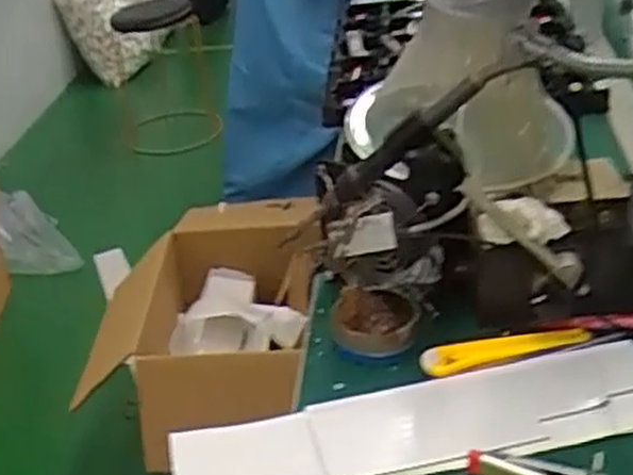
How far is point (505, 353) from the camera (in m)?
0.608
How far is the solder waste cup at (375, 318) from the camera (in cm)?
63.7
